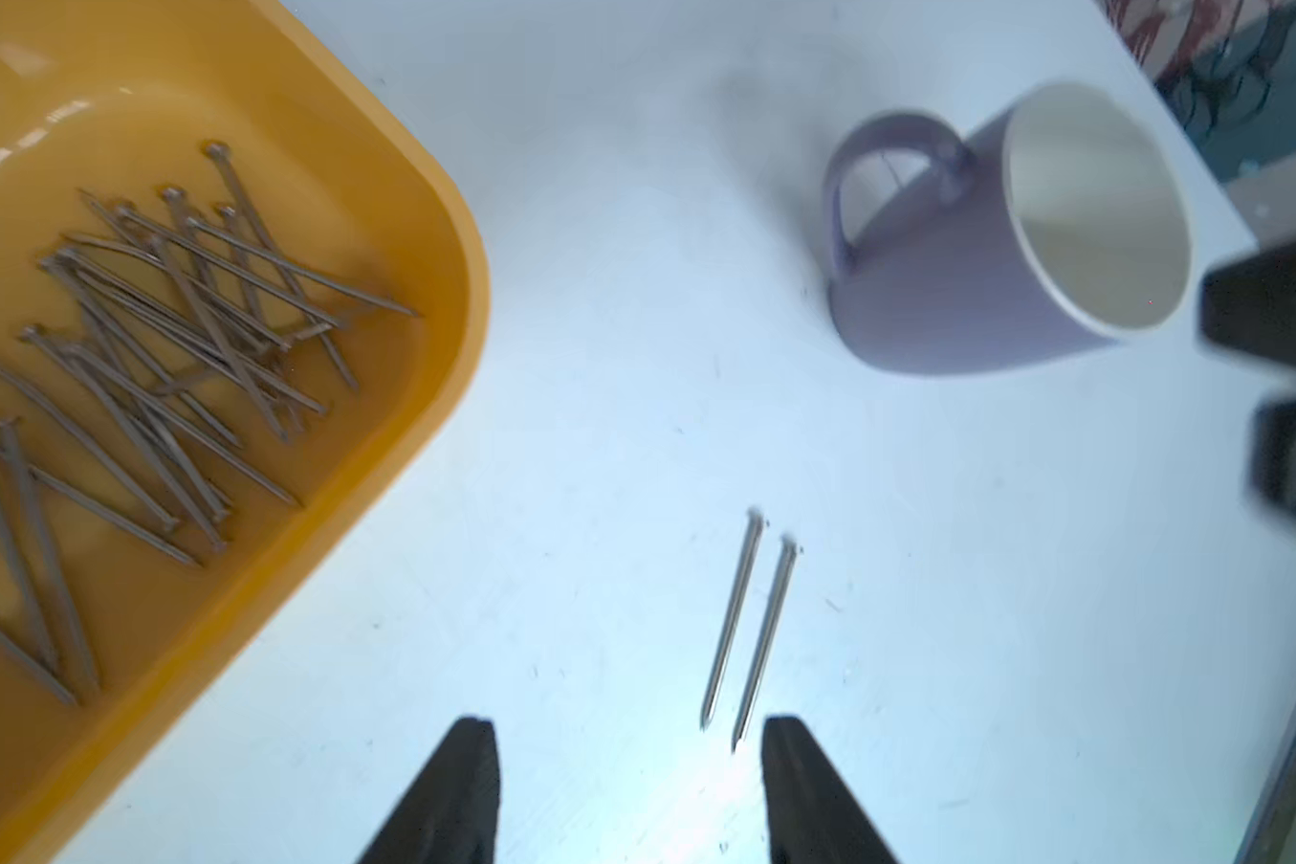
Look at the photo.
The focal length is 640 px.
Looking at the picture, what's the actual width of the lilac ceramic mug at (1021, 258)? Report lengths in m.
~0.073 m.
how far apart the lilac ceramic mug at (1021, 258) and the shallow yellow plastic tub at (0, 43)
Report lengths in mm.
~288 mm.
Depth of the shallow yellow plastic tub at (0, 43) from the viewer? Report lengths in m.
~0.173 m.
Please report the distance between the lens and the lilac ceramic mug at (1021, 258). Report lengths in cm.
~18.6 cm.
